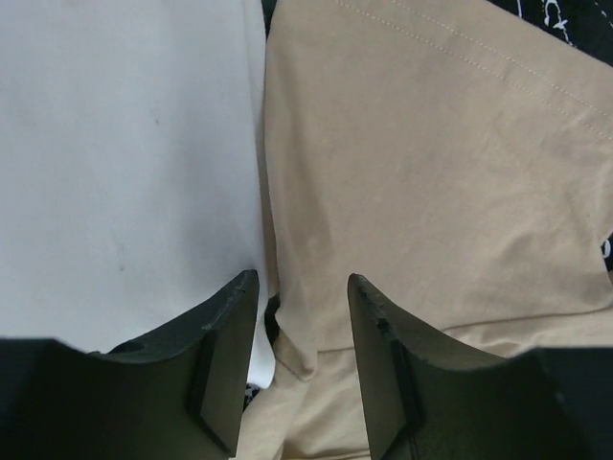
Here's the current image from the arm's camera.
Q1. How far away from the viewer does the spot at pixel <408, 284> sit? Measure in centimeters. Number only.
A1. 18.7

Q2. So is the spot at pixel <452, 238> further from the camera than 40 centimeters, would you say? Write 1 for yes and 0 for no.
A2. 0

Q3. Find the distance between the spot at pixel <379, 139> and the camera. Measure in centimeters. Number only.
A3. 16.0

